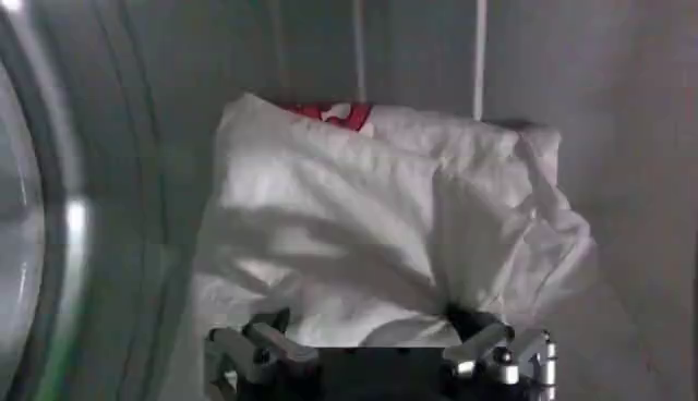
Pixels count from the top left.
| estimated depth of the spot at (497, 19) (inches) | 10.0 |
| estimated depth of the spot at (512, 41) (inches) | 10.2 |
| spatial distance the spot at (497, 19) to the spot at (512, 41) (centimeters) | 1.9 |
